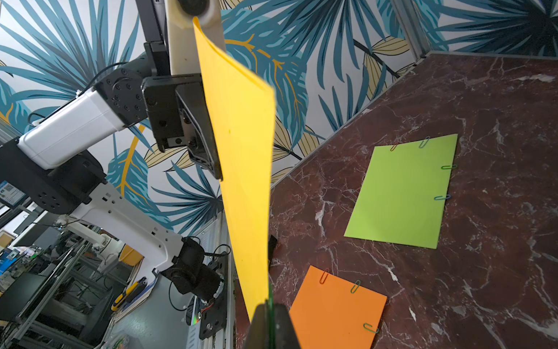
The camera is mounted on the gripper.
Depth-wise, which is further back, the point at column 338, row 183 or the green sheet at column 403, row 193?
The point at column 338, row 183.

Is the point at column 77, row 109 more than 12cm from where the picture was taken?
Yes.

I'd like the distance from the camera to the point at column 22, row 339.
160.6cm.

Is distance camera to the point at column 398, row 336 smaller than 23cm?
No.

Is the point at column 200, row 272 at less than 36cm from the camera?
No.

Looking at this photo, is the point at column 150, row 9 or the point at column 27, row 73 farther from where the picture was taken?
The point at column 27, row 73.

